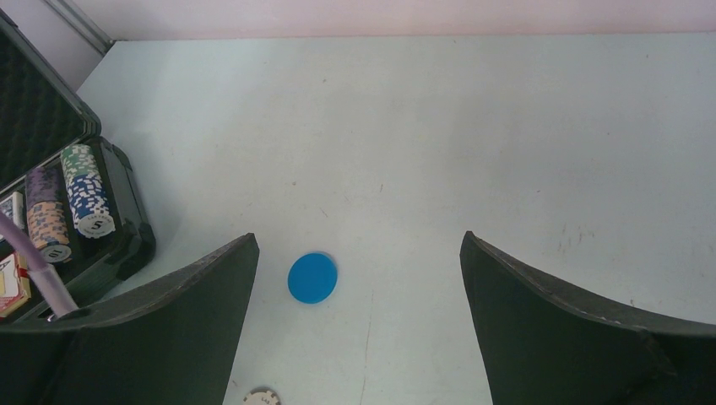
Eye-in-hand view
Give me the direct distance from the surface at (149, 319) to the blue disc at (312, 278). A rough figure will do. 29cm
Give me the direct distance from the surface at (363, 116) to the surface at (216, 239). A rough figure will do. 22cm
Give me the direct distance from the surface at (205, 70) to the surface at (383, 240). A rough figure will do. 43cm
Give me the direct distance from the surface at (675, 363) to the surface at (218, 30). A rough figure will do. 70cm
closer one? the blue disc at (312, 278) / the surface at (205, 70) the blue disc at (312, 278)
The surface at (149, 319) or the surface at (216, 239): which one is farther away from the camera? the surface at (216, 239)
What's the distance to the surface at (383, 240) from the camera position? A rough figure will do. 36cm
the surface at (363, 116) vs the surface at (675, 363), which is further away the surface at (363, 116)
